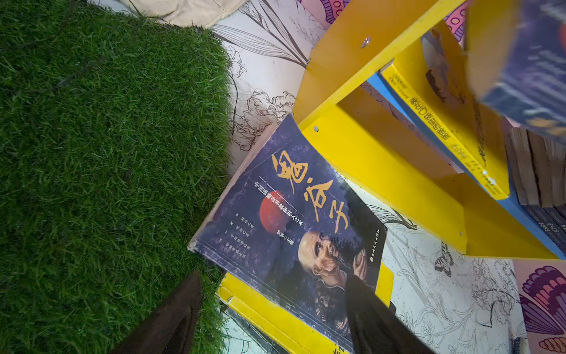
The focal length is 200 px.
If the yellow book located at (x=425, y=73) were shoved sideways into the turf, which side of the yellow book would take the hit, right or left, as the camera sees it?
left
If the photo were rotated 180 degrees, which side of the turf would the yellow book be on, left or right?
left
